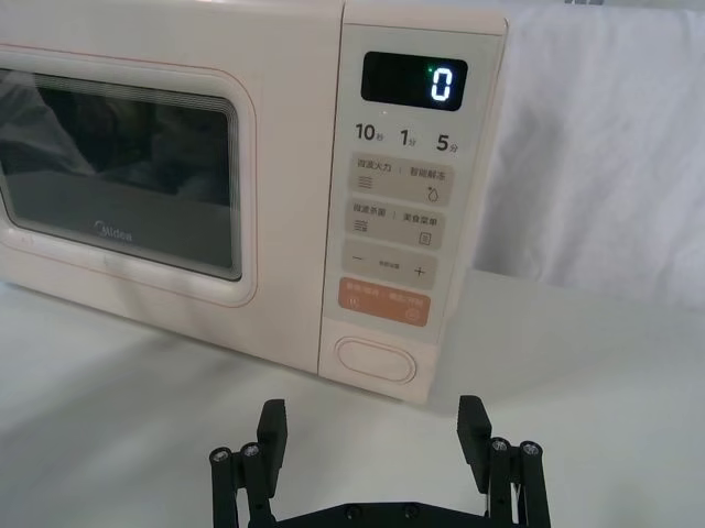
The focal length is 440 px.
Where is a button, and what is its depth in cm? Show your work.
Location: (364, 356)
Edges: (336, 350), (415, 370)
Span in pixels = √((415 − 336)² + (370 − 350)²) = 81 px
Actual span ≈ 5.5 cm
Depth = focal length × actual span / span in pixels = 440 × 5.5 / 81 = 29.9 cm
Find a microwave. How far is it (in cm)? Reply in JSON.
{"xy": [248, 176], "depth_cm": 26.9}
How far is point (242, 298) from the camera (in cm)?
31.0
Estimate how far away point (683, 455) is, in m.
0.30
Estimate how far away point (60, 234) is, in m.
0.35
